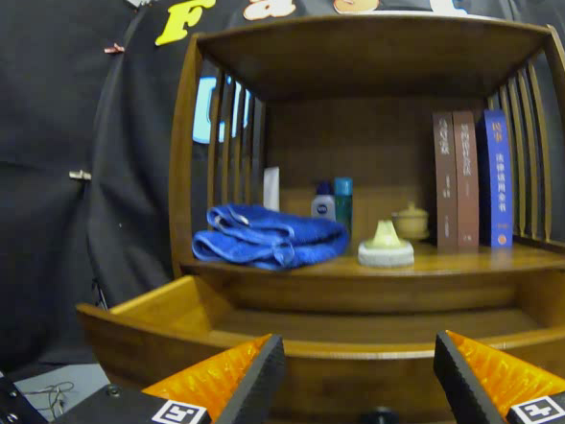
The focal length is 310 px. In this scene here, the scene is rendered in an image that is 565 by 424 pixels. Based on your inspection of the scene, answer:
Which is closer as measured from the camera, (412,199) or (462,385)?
(462,385)

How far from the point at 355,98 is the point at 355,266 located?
18.80 inches

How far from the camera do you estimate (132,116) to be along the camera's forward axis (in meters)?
1.192

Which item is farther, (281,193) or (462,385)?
(281,193)

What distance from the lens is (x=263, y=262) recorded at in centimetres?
37.7

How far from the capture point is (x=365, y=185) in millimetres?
667

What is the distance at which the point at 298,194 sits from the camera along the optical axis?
0.716 m

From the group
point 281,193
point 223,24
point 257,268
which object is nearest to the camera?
point 257,268

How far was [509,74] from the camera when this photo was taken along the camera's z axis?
0.416m

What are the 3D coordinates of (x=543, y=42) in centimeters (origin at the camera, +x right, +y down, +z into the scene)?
(35.9, -29.9, 27.4)

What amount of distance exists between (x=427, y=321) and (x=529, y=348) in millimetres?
293

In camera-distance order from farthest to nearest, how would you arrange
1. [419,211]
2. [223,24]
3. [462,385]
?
[223,24] → [419,211] → [462,385]

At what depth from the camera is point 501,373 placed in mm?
78

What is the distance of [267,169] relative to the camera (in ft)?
2.399

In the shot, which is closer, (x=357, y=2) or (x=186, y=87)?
(x=186, y=87)

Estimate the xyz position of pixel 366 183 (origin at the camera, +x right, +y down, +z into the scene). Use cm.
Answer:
(18.3, -7.2, 66.7)

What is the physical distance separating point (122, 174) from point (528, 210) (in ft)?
4.485

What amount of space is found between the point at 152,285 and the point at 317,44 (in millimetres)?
1188

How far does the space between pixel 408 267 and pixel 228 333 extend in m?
0.265

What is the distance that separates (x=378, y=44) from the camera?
404mm

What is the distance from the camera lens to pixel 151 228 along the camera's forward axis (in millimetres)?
1182

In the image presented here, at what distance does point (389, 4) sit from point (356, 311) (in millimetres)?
1286

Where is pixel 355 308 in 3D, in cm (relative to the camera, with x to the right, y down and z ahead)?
(10.7, 17.2, 45.5)
